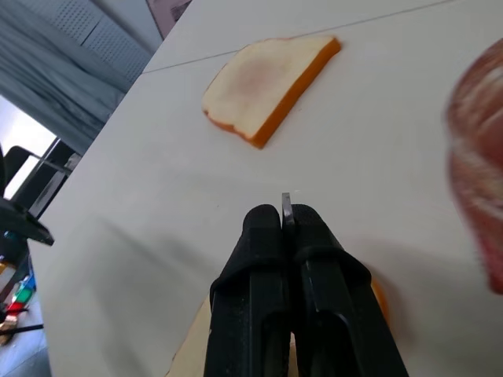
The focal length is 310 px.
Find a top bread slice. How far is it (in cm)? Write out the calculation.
Location: (255, 89)
Endpoints: (225, 129), (297, 38)
Span in the image = √((297 − 225)² + (129 − 38)²) = 116 px
Actual span ≈ 11.4 cm
Depth = focal length × actual span / span in the image = 310 × 11.4 / 116 = 30.5 cm
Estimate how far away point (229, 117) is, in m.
0.309
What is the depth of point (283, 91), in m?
0.269
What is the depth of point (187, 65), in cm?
51.2
